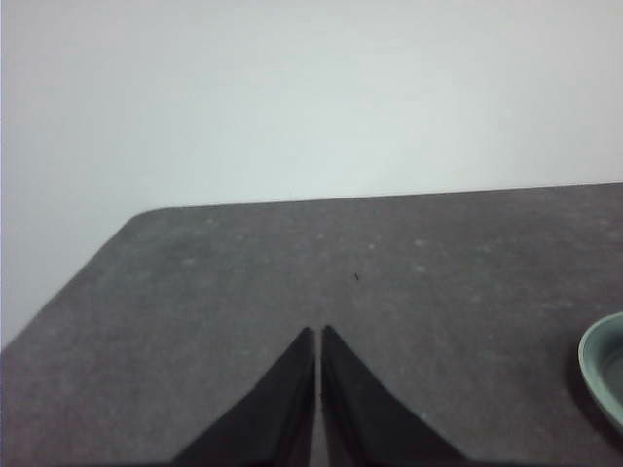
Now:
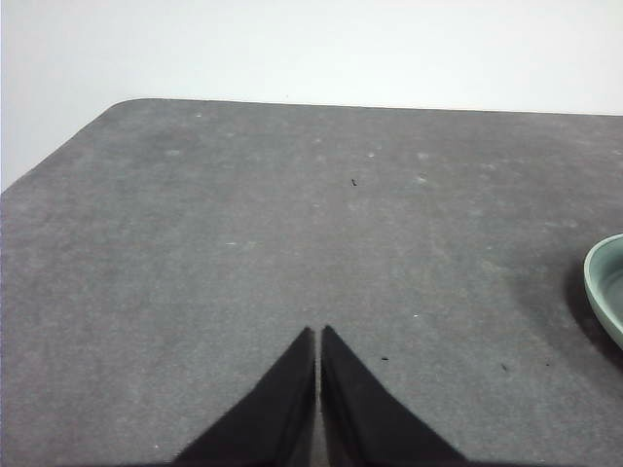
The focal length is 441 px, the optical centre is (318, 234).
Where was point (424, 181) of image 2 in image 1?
[423, 270]
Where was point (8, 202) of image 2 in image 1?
[39, 328]
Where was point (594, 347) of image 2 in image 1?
[598, 435]
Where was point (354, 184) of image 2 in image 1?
[357, 279]
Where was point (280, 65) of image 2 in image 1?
[282, 169]
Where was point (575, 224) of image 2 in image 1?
[571, 303]
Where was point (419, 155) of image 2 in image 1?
[416, 242]
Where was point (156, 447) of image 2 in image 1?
out of view
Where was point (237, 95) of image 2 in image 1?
[243, 198]
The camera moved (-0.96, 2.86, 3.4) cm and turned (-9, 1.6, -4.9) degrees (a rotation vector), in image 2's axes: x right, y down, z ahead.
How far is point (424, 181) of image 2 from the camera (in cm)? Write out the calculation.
Match in image 1: (423, 270)
Lens distortion: small
Without the rotation = (423, 270) rotated by (9, -1.6, 4.9) degrees = (409, 209)
Parallax in y = 209 - 181 = 28 px
Pixels from centre = 209 - 234 = -25 px
Depth = (focal length * move down - pixels from centre * move ahead) / parallax = (441 * 2.86 - (-25) * 3.4) / 28 = (1261.26 - (-85)) / 28 = 1346.26 / 28 = 48.1 cm
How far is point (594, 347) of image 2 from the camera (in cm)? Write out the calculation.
Match in image 1: (598, 435)
Lens distortion: small
Without the rotation = (598, 435) rotated by (9, -1.6, 4.9) degrees = (551, 374)
Parallax in x = 551 - 594 = -43 px
Pixels from centre = 551 - 318 = 233 px
Depth = (focal length * move right - pixels from centre * move ahead) / parallax = (441 * (-0.96) - 233 * 3.4) / (-43) = (-423.36 - 792.2) / (-43) = -1215.56 / (-43) = 28.3 cm
